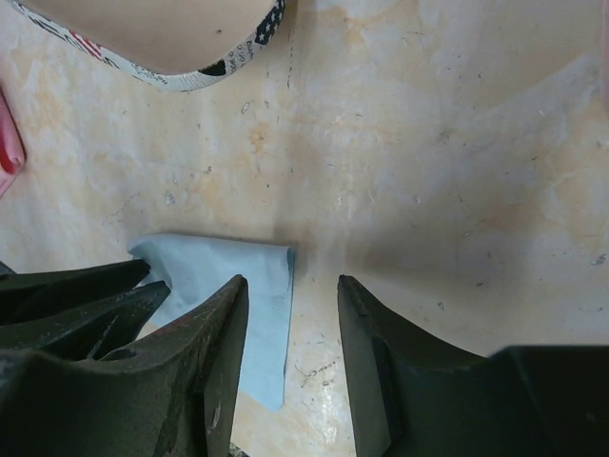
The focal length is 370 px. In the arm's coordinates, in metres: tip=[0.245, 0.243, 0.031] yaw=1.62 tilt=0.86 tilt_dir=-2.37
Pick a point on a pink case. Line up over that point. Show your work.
Pink case: at (11, 149)
Going straight down, the gripper lands at: (324, 267)
Offset right in the image ≈ -0.330 m
Offset up in the image ≈ 0.038 m
Image right, in the arm's axes = (cos(yaw), sin(yaw)) = (cos(1.62), sin(1.62)) = (-0.049, 0.999)
Image up, in the arm's axes = (-sin(yaw), cos(yaw)) = (-0.999, -0.049)
Move = offset right × image right + offset up × image up = -0.330 × (-0.049, 0.999) + 0.038 × (-0.999, -0.049) = (-0.022, -0.332) m
Target = tip + move = (0.245, 0.243) + (-0.022, -0.332) = (0.223, -0.089) m
Length of the move = √((-0.022)² + (-0.332)²) = 0.333 m
Lined up before the move (within 0.02 m)? 0.333 ≥ 0.02, so no
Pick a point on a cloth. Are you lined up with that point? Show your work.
Cloth: at (195, 266)
Going straight down, the gripper lands at: (324, 267)
Offset right in the image ≈ -0.084 m
Offset up in the image ≈ -0.018 m
Image right, in the arm's axes = (cos(yaw), sin(yaw)) = (cos(1.62), sin(1.62)) = (-0.049, 0.999)
Image up, in the arm's axes = (-sin(yaw), cos(yaw)) = (-0.999, -0.049)
Move = offset right × image right + offset up × image up = -0.084 × (-0.049, 0.999) + (-0.018) × (-0.999, -0.049) = (0.022, -0.083) m
Target = tip + move = (0.245, 0.243) + (0.022, -0.083) = (0.267, 0.160) m
Length of the move = √(0.022² + (-0.083)²) = 0.086 m
Lined up (within 0.02 m)? 0.086 ≥ 0.02, so no
